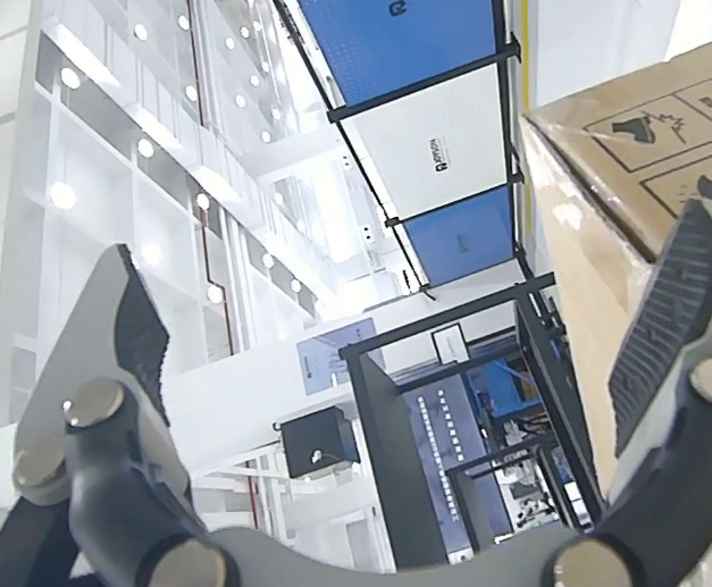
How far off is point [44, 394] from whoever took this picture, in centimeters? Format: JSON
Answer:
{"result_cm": 9.7}
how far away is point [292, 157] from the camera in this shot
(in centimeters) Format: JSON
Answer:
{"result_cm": 607.8}
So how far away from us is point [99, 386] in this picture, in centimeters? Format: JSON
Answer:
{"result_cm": 9.4}
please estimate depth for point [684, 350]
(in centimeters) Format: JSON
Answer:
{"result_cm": 7.6}
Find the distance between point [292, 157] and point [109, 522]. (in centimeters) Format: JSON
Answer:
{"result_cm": 621.1}
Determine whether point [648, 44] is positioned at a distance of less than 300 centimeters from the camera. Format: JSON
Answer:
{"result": true}
